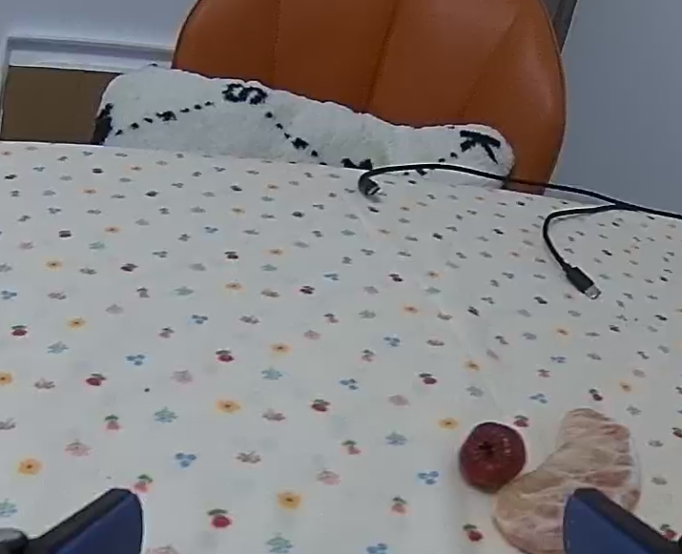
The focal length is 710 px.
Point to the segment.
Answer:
[569,479]

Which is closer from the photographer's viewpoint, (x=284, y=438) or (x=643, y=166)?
(x=284, y=438)

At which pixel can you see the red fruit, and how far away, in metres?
(492, 454), 0.250 metres

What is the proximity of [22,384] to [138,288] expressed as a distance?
0.087 meters

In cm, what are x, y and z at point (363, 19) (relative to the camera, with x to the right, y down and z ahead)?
(2.8, -33.0, 86.7)

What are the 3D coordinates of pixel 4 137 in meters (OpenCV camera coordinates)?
(-0.767, -0.328, 1.475)

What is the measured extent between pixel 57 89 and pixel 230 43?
0.826m

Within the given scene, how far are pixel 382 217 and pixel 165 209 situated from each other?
0.455 feet

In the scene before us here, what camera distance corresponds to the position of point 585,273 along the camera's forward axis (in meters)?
0.454

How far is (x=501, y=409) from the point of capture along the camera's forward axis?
0.995 ft

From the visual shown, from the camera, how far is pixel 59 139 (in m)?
1.505

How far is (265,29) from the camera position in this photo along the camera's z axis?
841 mm

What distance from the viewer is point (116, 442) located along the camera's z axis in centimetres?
23.7

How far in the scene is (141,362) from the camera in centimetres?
27.8

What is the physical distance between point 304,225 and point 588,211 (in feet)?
0.870

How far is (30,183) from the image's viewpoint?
394 millimetres

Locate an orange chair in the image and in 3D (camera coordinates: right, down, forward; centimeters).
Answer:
(374,35), at (4.1, -31.0, 87.5)

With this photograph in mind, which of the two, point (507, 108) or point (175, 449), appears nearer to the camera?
point (175, 449)

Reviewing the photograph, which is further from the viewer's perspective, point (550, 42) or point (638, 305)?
point (550, 42)

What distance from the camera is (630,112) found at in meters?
1.501
